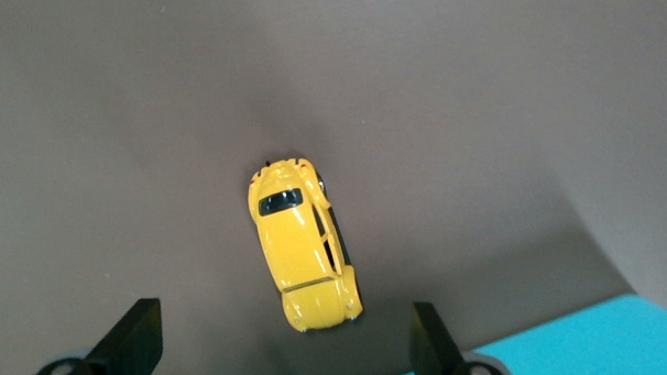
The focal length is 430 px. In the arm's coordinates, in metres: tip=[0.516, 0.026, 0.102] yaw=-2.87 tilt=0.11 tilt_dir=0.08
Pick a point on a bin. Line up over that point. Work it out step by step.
Bin: pixel (579, 363)
Going straight down, the gripper lands at: (311, 248)
Gap right in the picture ≈ 0.136 m
Gap up in the picture ≈ -0.048 m
Picture right, in the arm's axes = (cos(yaw), sin(yaw)) = (cos(-2.87), sin(-2.87)) = (-0.963, -0.268)
Picture up, in the arm's axes = (-sin(yaw), cos(yaw)) = (0.268, -0.963)
Move = gap right × picture right + gap up × picture up = 0.136 × (-0.963, -0.268) + (-0.048) × (0.268, -0.963) = (-0.144, 0.010) m
Target = tip + move = (0.516, 0.026) + (-0.144, 0.010) = (0.372, 0.036) m
Distance to move = √((-0.144)² + 0.010²) = 0.144 m
Lined up before the move (within 0.02 m)? 0.144 ≥ 0.02, so no
